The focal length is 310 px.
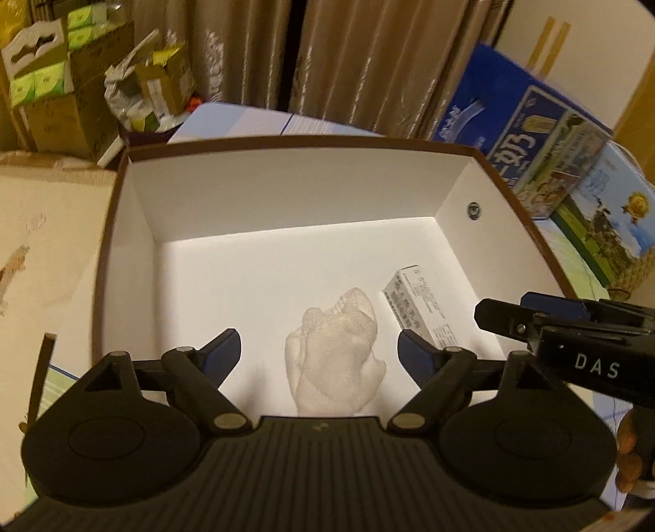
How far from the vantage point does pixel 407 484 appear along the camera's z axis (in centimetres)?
4.2

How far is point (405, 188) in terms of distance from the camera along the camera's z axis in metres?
0.314

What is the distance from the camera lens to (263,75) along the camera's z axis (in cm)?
117.0

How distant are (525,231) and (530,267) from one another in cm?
3.5

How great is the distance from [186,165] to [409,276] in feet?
0.698

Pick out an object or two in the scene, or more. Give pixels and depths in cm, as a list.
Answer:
- crumpled white glove (336,352): 20.8 cm

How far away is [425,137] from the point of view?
1.315 meters

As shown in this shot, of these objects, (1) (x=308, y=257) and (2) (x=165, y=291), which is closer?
(2) (x=165, y=291)

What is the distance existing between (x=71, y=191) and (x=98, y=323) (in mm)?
809

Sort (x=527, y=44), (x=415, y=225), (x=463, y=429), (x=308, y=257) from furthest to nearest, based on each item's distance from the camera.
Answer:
(x=527, y=44)
(x=415, y=225)
(x=308, y=257)
(x=463, y=429)

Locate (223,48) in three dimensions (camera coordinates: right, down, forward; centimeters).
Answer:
(-45.4, -99.0, 112.9)

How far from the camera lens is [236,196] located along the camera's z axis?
26.0 cm

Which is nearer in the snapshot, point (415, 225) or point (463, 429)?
point (463, 429)

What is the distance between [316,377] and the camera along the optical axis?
8.09 inches

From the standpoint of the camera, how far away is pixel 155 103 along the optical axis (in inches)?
28.28

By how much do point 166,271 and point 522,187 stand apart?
45.0cm

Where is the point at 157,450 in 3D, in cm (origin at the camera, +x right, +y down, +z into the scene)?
(-3.2, 3.8, 4.5)

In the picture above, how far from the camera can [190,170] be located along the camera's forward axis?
0.221 m
